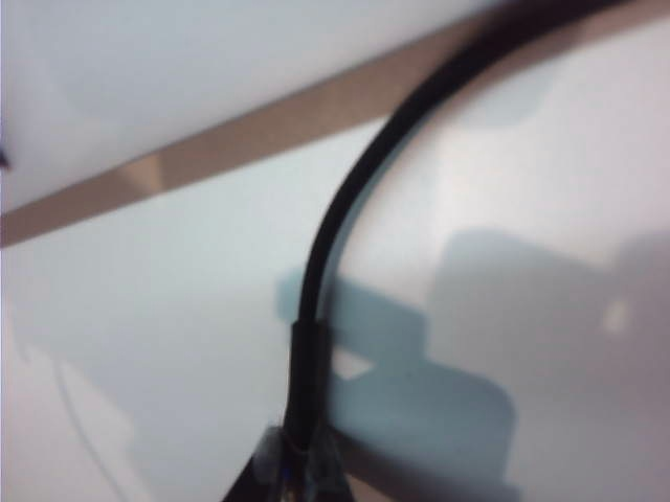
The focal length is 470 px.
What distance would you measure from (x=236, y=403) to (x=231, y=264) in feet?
0.117

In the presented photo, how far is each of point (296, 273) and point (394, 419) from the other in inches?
1.33

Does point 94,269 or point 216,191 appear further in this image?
point 94,269

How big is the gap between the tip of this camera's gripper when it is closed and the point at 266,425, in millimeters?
15

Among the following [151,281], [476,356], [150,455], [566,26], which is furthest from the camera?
[150,455]

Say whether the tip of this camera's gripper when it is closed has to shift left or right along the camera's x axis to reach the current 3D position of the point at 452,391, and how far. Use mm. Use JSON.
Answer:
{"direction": "right", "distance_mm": 28}

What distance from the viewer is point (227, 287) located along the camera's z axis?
99mm

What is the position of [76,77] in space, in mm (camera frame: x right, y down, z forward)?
(-45, -29, 81)

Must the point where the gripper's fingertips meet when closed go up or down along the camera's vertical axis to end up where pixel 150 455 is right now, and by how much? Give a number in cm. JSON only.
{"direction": "down", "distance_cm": 2.1}

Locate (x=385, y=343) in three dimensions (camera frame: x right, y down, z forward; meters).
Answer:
(0.008, 0.017, 0.086)

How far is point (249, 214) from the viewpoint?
0.089 metres

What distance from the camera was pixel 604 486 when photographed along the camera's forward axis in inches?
3.03

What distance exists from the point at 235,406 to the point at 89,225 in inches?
2.13

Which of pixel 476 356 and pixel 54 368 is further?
pixel 54 368

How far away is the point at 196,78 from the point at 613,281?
6.6 centimetres

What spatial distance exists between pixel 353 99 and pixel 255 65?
0.015 m

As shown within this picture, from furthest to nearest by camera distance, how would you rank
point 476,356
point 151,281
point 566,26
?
point 151,281 → point 476,356 → point 566,26

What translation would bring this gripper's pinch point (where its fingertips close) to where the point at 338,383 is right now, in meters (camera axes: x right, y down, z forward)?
(0.008, -0.011, -0.001)

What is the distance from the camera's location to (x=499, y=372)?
7.8 centimetres

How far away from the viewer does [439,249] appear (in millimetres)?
75

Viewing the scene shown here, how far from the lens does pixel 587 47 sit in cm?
5.8

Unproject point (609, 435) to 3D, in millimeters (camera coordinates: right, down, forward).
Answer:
(41, 29, 74)

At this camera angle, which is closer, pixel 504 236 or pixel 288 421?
pixel 504 236

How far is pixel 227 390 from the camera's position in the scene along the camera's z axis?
110 mm

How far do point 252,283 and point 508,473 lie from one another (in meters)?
0.058

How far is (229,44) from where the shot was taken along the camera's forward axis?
0.066 m

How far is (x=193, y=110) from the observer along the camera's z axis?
0.073 metres
